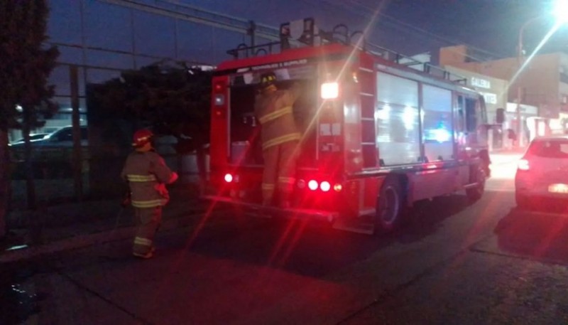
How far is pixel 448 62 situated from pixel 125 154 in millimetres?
42866

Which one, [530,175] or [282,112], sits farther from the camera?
[530,175]

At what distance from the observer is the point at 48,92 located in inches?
315

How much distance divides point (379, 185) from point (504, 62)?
4635 cm

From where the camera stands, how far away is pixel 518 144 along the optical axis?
120 feet

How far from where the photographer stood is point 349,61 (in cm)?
734

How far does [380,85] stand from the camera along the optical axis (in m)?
8.16

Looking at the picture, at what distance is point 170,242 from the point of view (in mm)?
8383

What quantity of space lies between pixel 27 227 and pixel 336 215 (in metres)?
5.11

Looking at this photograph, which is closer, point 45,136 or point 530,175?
point 530,175

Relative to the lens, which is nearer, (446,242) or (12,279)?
(12,279)

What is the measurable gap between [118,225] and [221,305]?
13.5 ft

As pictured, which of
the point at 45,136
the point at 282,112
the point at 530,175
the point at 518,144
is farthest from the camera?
the point at 518,144

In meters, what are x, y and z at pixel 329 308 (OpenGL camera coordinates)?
(0.44, -1.41, -5.25)

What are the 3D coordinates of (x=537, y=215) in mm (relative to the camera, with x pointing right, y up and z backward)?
(4779, -1005, -10219)

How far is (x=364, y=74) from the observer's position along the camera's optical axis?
7.71 metres

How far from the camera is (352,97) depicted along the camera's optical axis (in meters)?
7.44

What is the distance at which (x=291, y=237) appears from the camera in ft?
28.6

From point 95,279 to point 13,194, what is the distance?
5.85 meters

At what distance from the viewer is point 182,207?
35.4ft

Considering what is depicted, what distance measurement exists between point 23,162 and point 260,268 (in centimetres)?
686

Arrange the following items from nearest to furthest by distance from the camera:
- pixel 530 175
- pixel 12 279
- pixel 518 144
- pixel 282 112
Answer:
pixel 12 279 → pixel 282 112 → pixel 530 175 → pixel 518 144

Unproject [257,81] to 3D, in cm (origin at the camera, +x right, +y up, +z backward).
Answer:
(-41, 124, -831)
